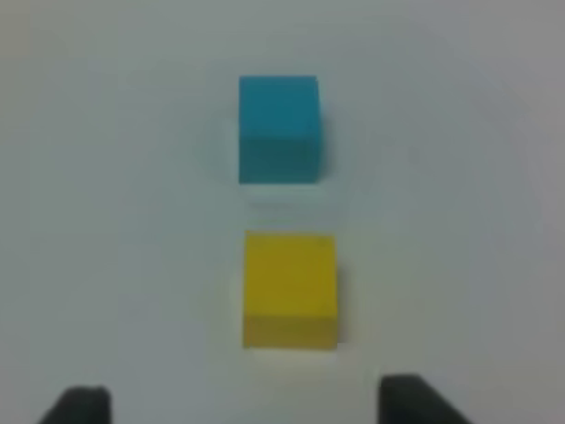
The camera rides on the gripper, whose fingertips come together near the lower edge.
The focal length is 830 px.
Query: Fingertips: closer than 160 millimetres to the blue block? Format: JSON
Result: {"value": false}
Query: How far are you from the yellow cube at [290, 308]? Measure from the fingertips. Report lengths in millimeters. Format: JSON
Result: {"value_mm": 227}
